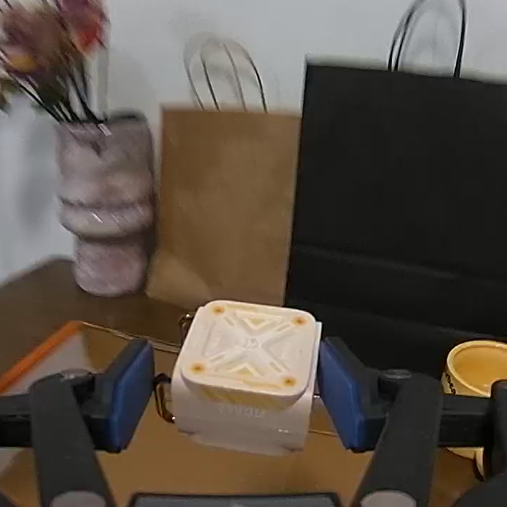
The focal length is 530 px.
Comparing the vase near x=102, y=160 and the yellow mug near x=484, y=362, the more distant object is the vase.
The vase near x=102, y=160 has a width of 12.6 cm.
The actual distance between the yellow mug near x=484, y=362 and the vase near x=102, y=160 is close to 50.2 cm.
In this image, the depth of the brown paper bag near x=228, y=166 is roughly 64.1 cm.
